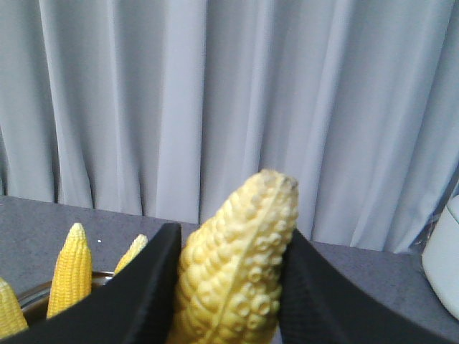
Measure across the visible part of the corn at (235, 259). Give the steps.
True size ≈ 3.1 cm
Edges: (182, 250), (280, 268)
Size in pixels = sqrt((280 - 182)^2 + (268 - 250)^2) = 100 px
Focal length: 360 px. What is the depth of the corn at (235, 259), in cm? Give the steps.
Distance = focal length * true size / size in pixels = 360 * 3.1 / 100 = 11.2 cm
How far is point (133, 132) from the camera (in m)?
0.742
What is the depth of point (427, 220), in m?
0.719
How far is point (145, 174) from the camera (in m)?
0.791
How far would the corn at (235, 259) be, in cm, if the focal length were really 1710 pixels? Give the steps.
Distance = focal length * true size / size in pixels = 1710 * 3.1 / 100 = 53.0 cm
